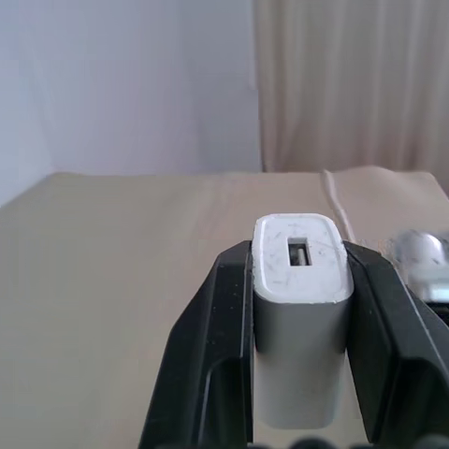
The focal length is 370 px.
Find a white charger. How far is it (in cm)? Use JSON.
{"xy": [300, 317], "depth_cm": 7.4}
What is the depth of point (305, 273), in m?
0.080
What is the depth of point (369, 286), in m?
0.072
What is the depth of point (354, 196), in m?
0.642
